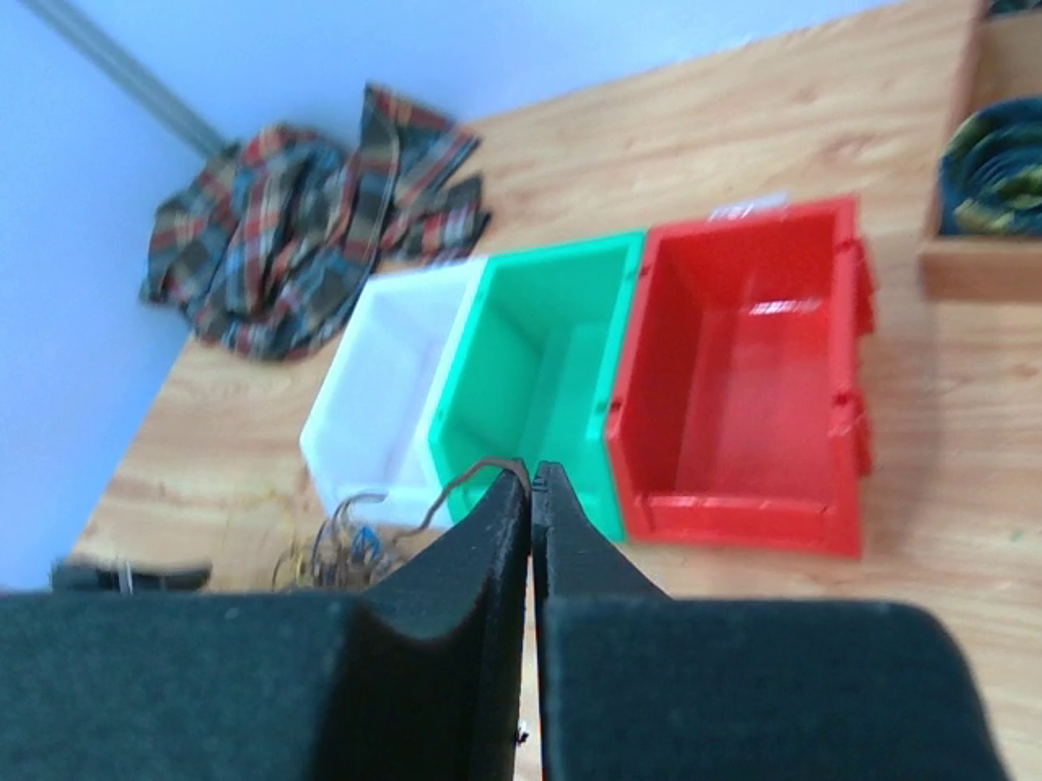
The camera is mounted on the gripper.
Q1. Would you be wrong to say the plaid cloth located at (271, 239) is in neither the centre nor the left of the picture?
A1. yes

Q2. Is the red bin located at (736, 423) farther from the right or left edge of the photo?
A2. left

